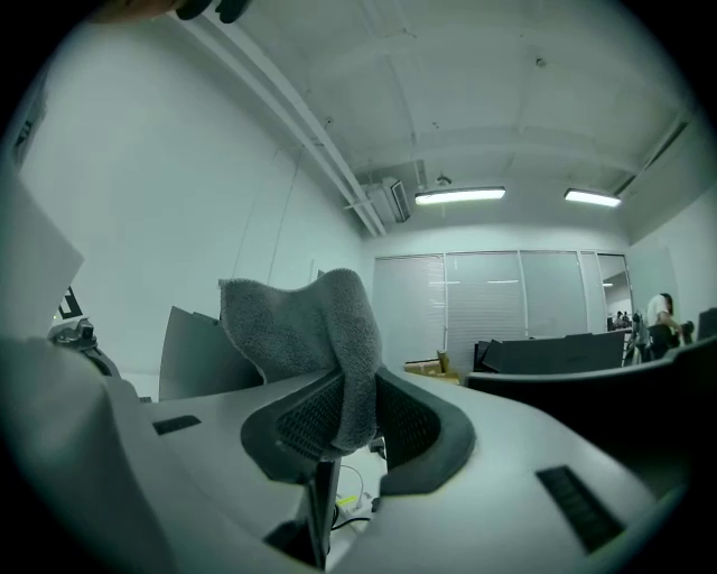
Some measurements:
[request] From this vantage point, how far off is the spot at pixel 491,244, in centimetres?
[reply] Approximately 226.4 cm
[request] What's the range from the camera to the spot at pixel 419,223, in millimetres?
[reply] Approximately 2846 mm
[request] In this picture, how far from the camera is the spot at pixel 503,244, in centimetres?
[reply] Approximately 217.7 cm
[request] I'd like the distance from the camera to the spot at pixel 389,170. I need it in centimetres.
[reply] Approximately 246.6 cm
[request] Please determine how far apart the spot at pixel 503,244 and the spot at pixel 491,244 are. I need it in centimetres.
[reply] Approximately 20.7 cm
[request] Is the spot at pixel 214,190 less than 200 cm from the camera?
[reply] Yes
